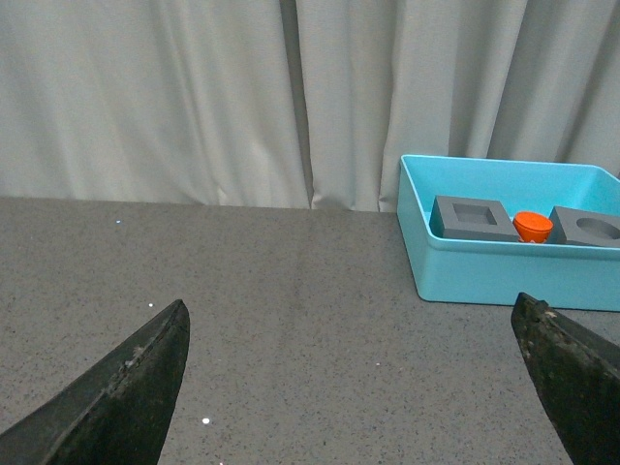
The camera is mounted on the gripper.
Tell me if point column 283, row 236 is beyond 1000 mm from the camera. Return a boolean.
false
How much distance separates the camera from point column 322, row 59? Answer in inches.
20.4
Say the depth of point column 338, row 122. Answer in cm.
57.5
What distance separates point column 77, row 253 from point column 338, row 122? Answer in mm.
428
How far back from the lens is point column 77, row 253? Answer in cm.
56.0
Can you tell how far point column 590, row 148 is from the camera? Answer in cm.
63.3
